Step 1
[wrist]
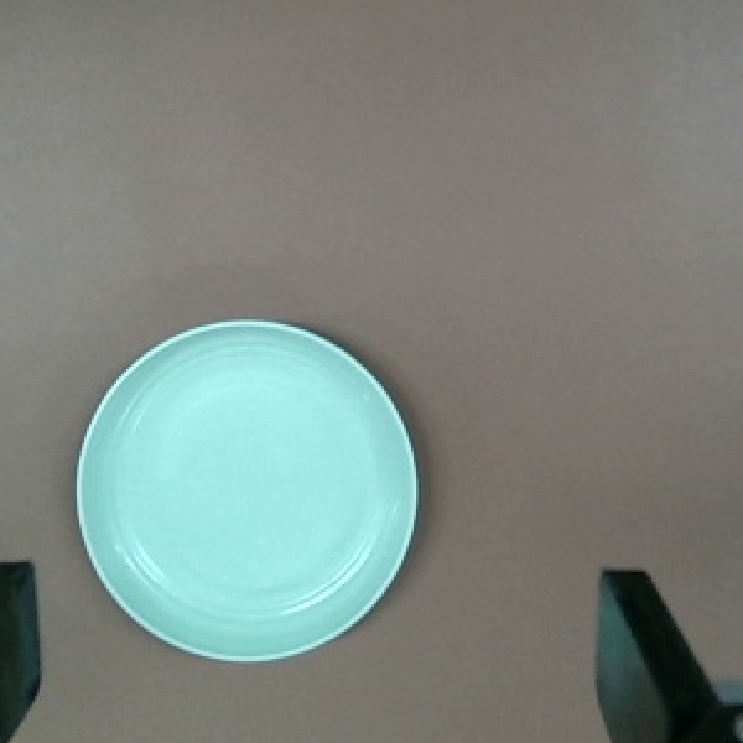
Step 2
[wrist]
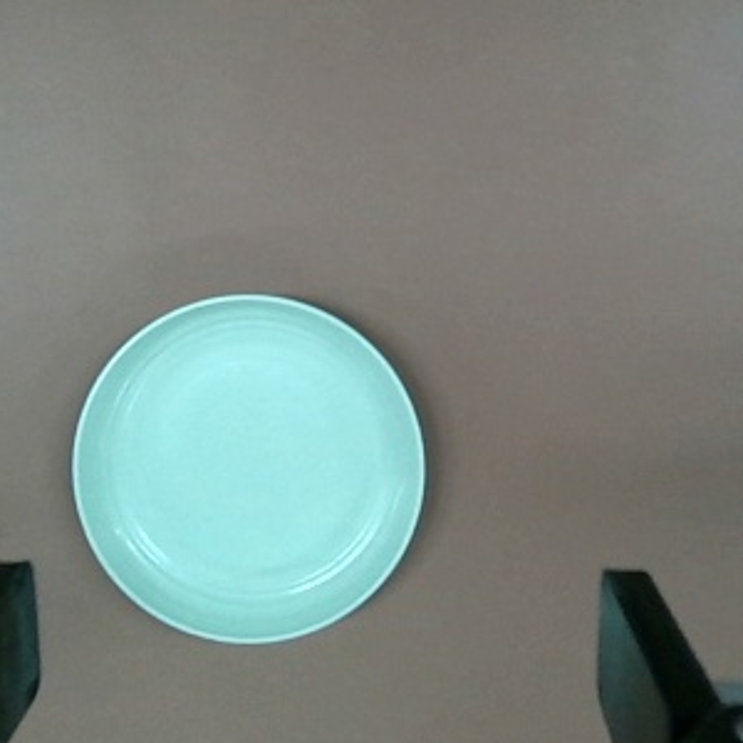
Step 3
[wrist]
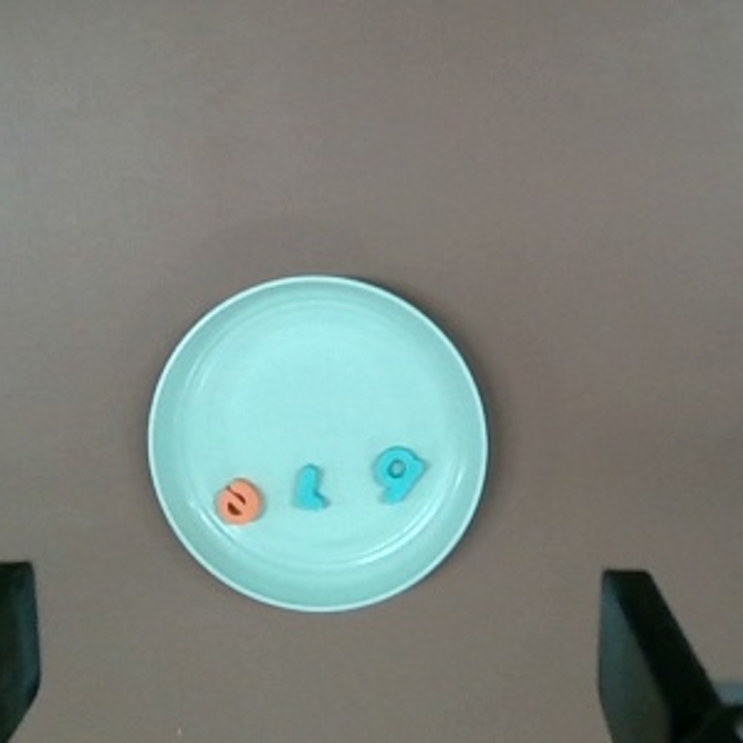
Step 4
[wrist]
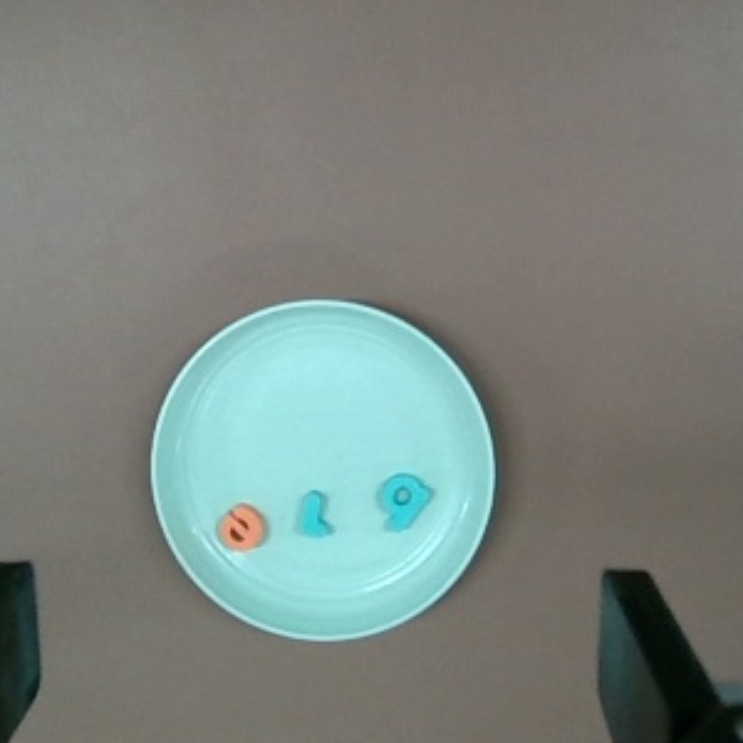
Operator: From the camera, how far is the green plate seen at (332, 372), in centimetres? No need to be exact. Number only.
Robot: 57
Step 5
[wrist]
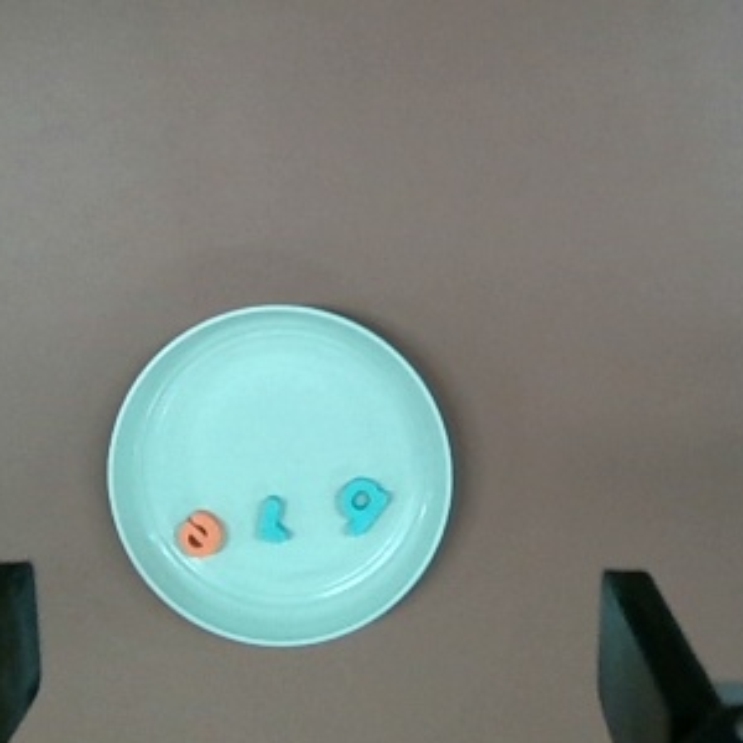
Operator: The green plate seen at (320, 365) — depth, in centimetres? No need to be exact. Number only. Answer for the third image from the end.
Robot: 58
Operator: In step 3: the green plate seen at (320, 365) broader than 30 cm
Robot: no
